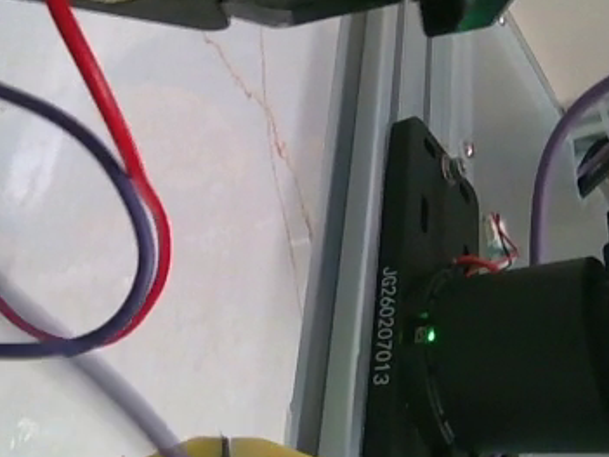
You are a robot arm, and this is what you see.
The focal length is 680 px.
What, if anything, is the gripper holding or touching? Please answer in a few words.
Nothing that can be clearly seen.

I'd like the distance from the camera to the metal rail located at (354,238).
Around 24.0 centimetres

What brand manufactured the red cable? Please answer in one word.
Unknown

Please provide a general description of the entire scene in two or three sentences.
The photo shows a close view of a grey metal rail running beside a pale, glossy surface marked with thin reddish-brown lines. On the right, a black device with printed white characters and a lit green light is mounted near the rail. Red and purple cables loop through the view, and part of a yellow object is visible at the bottom edge.

